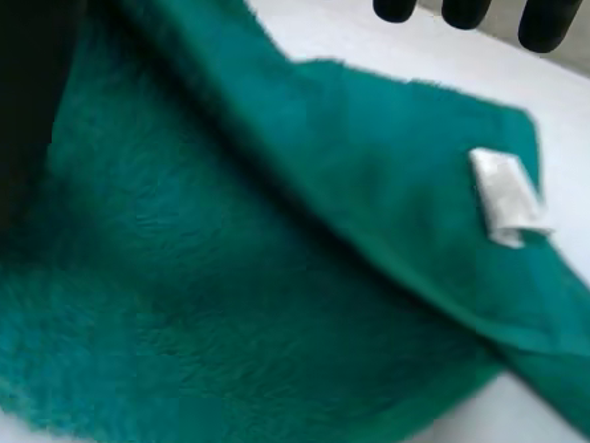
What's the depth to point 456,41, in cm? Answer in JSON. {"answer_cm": 57.0}
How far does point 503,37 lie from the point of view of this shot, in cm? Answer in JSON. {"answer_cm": 60.3}
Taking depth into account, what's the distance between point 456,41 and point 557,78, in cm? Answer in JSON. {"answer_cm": 11.3}
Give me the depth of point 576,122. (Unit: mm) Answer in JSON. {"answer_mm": 463}
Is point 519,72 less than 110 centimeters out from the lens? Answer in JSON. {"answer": true}
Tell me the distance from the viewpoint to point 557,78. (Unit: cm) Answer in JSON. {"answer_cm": 53.5}
